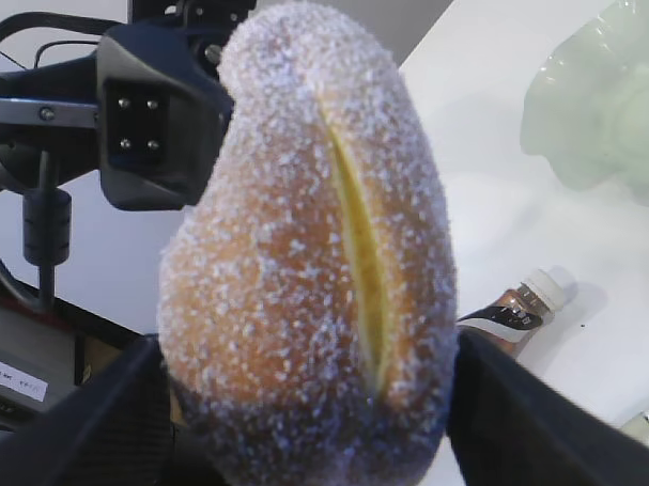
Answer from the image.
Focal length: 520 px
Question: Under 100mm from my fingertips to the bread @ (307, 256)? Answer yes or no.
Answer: yes

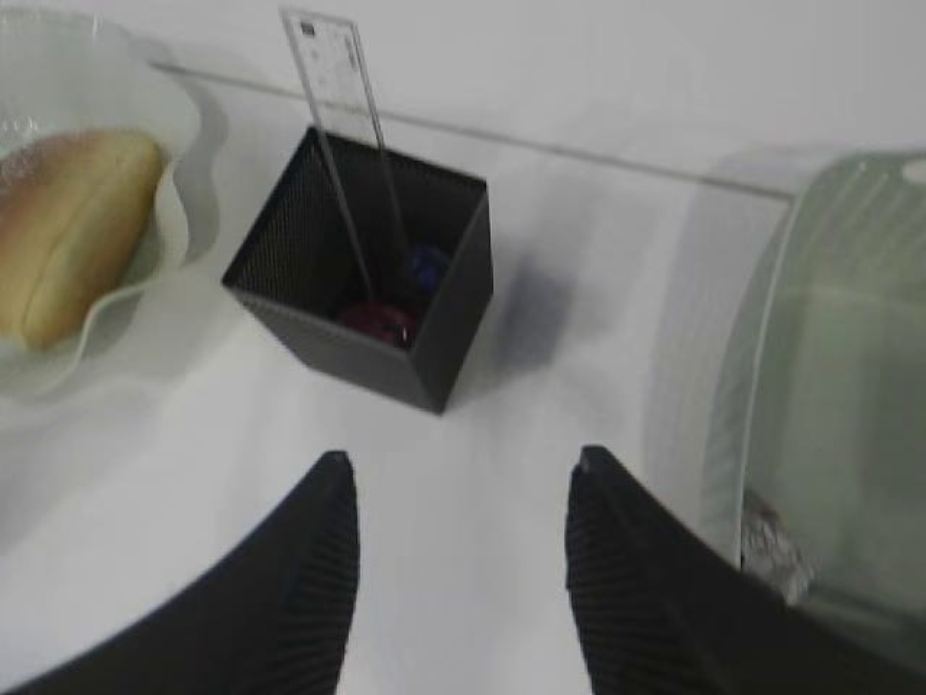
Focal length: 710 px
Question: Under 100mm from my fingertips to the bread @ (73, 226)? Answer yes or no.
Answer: no

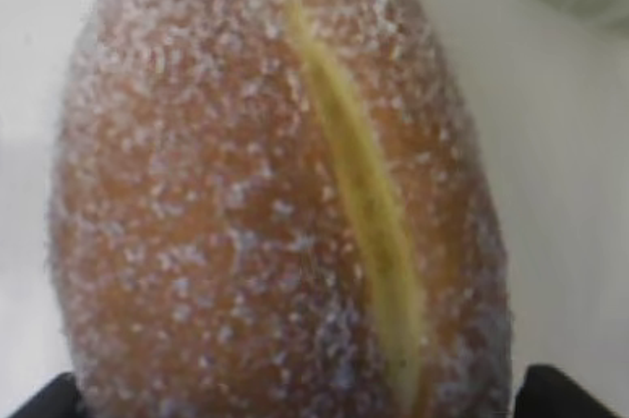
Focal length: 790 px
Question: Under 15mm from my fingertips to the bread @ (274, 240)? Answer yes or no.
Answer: no

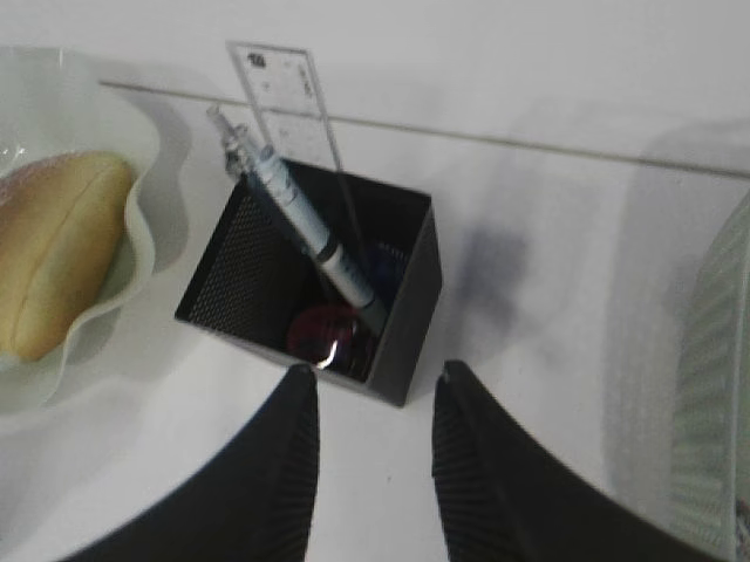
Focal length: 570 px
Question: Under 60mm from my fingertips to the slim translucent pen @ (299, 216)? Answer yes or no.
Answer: no

